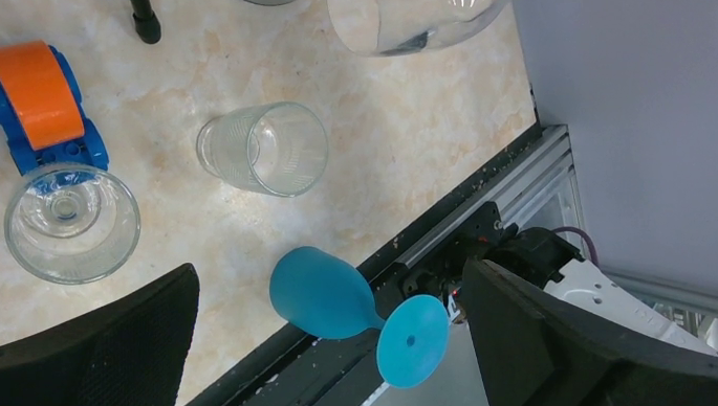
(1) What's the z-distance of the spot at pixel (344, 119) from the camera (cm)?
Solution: 48.6
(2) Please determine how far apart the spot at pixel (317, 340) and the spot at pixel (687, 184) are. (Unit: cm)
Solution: 57.4
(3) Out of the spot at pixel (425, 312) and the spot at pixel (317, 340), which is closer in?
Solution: spot at pixel (425, 312)
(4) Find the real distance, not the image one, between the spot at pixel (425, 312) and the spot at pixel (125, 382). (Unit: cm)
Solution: 28.4
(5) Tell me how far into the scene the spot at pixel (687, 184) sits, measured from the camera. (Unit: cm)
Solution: 66.9
